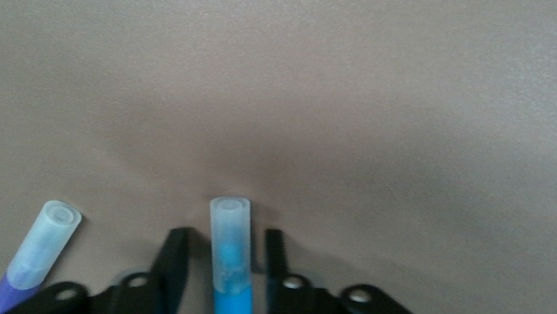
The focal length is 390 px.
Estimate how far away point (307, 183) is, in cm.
15.1
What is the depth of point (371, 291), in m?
0.109
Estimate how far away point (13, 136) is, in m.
0.158
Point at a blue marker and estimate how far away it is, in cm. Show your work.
Location: (230, 211)
Opposite edges: (213, 274), (250, 274)
Span in the image = 250 − 213 = 37 px
Actual span ≈ 1.5 cm
Distance = focal length × actual span ÷ span in the image = 390 × 1.5 ÷ 37 = 15.8 cm
